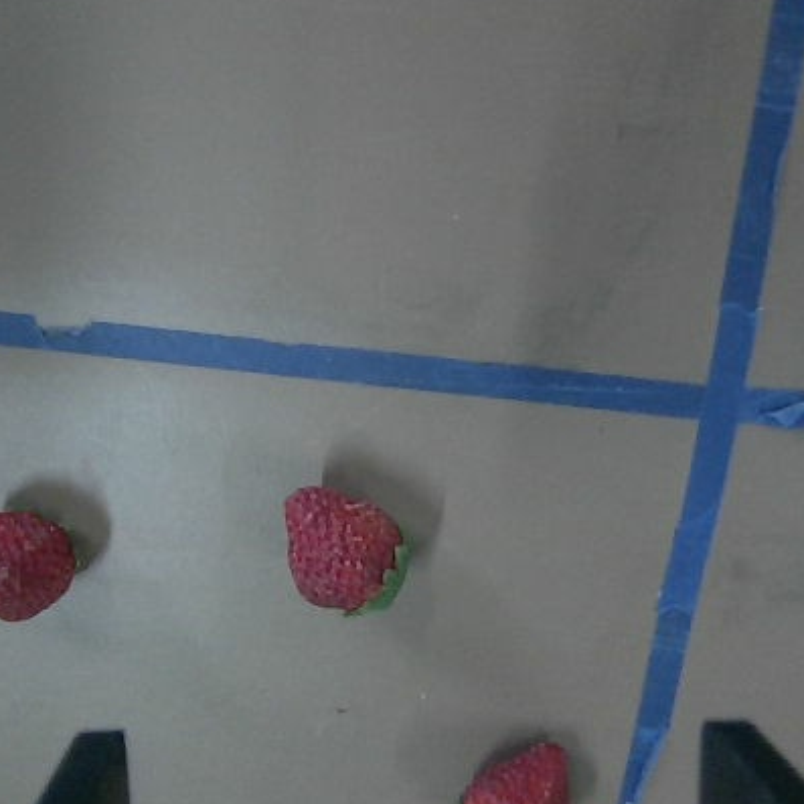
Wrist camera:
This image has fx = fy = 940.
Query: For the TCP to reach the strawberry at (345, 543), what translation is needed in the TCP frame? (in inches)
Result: left by 0.4 / up by 0.6 / forward by 3.3
